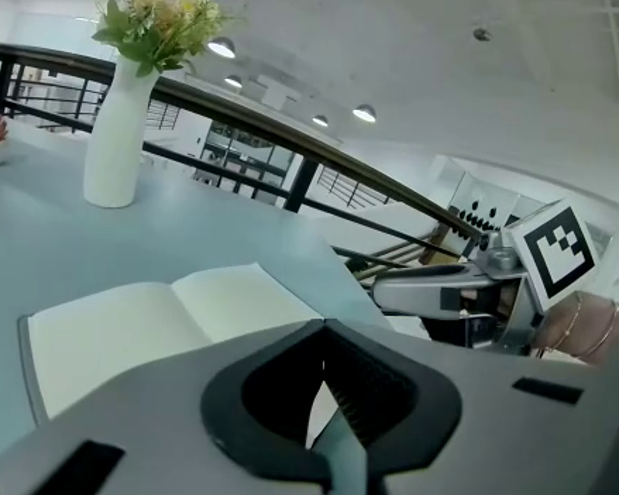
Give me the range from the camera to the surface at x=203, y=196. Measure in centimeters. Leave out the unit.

51.2

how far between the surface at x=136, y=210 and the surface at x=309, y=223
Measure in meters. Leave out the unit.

0.496

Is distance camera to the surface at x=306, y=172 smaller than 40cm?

No

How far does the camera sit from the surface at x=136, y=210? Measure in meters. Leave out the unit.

0.317

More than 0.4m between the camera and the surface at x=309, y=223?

Yes

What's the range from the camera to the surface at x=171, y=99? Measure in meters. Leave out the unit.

0.516

